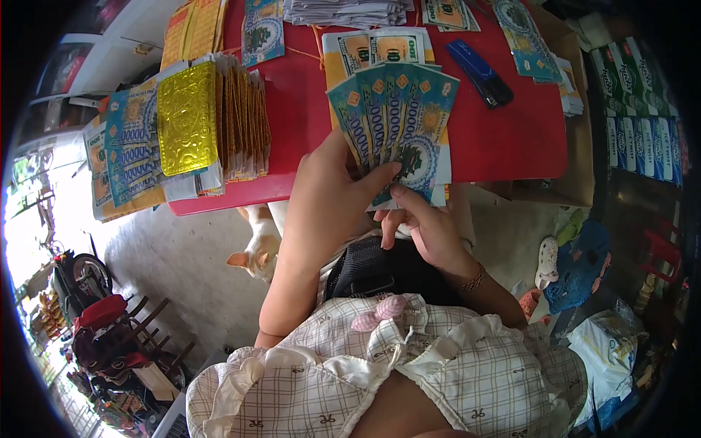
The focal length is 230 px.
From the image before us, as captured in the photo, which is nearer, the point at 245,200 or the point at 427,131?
the point at 427,131

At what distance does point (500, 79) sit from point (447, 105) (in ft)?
0.248

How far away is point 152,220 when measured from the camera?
0.896 meters

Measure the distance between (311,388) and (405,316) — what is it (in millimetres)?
120

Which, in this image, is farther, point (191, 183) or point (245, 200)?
point (245, 200)

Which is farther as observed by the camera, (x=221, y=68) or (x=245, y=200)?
(x=245, y=200)

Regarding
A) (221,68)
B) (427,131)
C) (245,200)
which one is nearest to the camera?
(221,68)

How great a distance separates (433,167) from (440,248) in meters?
0.090

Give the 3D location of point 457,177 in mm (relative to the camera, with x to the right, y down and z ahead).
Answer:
(114, -52, 225)

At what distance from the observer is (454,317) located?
0.196 metres

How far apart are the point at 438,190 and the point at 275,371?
25.6cm

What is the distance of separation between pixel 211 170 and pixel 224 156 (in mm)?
17

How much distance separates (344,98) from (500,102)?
17.3 centimetres

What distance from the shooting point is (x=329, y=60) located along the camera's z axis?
0.195 m

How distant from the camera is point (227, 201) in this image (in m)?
0.266

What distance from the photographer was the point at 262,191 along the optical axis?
0.859ft

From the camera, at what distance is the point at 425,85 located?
6.56 inches

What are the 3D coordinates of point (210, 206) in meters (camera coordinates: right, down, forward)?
(-0.200, -0.027, 0.271)

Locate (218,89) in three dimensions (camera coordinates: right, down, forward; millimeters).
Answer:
(-112, -113, 136)

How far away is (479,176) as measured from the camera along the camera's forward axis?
219 mm

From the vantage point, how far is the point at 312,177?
0.536ft

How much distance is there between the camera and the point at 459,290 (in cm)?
28.1

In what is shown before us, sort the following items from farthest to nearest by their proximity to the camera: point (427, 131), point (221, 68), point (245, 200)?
point (245, 200)
point (427, 131)
point (221, 68)
